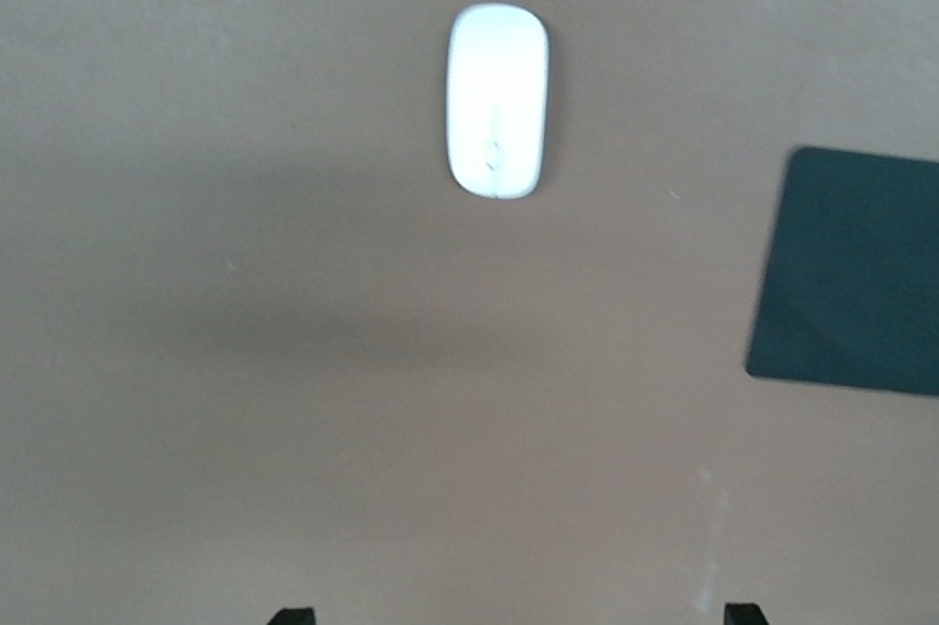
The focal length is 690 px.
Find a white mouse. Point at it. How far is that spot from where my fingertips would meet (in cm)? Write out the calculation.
Where the fingertips would meet: pixel (524, 617), depth ≈ 16.4 cm
White mouse: pixel (500, 45), depth ≈ 41.4 cm
Forward = object depth - fingertip depth = 41.4 - 16.4 = 25.0 cm
Right of the fingertips ≈ -3.0 cm
Down from the fingertips ≈ -25.2 cm
Straight-line distance = √(forward² + right² + down²) = √(25.0² + (-3.0)² + (-25.2)²) = 35.6 cm
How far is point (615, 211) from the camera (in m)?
0.46
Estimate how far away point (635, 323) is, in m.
0.48
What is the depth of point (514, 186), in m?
0.45
